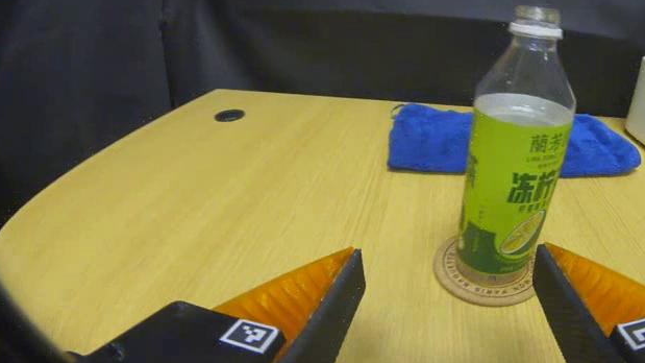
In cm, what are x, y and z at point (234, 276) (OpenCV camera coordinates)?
(-6.8, 7.8, 22.9)

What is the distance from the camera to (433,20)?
0.43 meters

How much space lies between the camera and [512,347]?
147 mm

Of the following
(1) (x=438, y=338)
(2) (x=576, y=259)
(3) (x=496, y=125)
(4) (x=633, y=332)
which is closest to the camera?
(4) (x=633, y=332)

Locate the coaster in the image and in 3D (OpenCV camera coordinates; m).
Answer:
(455, 277), at (0.082, 0.076, 0.201)

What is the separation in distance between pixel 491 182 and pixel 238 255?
0.19m

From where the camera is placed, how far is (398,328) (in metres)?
0.18

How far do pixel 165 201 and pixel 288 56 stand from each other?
394mm

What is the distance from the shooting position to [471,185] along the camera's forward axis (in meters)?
0.17

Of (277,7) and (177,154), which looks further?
(277,7)

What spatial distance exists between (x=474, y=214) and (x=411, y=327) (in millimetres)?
87

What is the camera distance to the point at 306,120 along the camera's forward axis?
0.49 m

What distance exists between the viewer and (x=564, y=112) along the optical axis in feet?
0.39

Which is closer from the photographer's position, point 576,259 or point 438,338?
point 576,259

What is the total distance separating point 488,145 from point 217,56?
0.66 metres

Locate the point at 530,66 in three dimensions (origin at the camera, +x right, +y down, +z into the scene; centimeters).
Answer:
(9.2, -5.8, 11.9)

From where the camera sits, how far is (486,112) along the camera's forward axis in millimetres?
140

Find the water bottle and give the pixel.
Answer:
(513, 155)

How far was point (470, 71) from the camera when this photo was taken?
17.88 inches
